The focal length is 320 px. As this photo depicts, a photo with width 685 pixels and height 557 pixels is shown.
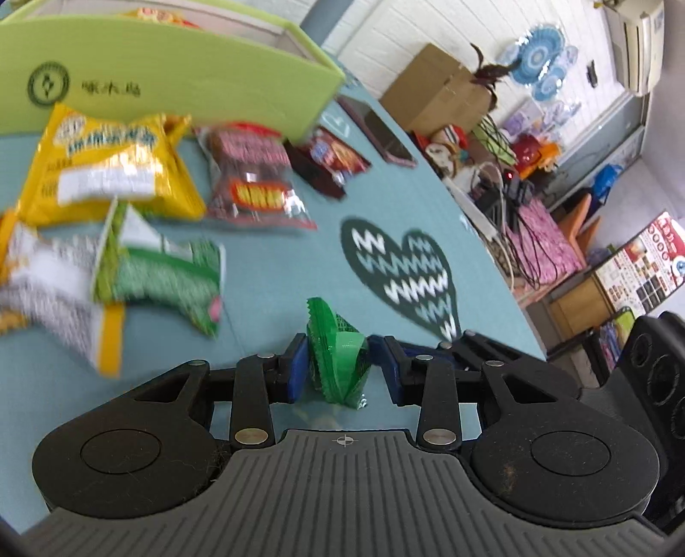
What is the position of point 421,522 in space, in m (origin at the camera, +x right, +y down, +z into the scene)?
(0.012, 0.041, 0.038)

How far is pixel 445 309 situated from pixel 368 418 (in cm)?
14.9

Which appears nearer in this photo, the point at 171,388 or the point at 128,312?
the point at 171,388

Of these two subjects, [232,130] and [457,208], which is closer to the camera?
[232,130]

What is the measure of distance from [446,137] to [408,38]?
305mm

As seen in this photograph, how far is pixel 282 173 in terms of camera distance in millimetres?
214

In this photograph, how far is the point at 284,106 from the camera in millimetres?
228

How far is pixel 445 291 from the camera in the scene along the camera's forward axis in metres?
0.31

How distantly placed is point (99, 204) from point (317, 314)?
5.14 inches

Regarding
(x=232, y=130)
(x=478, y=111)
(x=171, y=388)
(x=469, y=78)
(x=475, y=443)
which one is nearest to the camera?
(x=475, y=443)

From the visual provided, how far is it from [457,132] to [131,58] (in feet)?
2.87

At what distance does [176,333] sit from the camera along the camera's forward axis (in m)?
0.14

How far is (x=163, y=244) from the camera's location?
0.413 feet

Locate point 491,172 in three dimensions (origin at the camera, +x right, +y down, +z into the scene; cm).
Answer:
(36.5, -24.6, 74.0)

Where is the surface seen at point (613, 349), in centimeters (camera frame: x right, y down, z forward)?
(180.9, 56.1, 158.1)

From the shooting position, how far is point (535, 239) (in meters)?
1.13

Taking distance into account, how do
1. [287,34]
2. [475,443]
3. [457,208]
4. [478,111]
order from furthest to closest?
1. [478,111]
2. [457,208]
3. [287,34]
4. [475,443]

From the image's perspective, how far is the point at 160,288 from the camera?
118mm

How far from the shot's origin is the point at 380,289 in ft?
0.82

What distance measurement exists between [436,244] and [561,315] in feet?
8.15

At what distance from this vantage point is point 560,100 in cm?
114.5

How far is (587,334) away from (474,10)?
211.4 centimetres

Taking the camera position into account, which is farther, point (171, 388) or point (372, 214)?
point (372, 214)
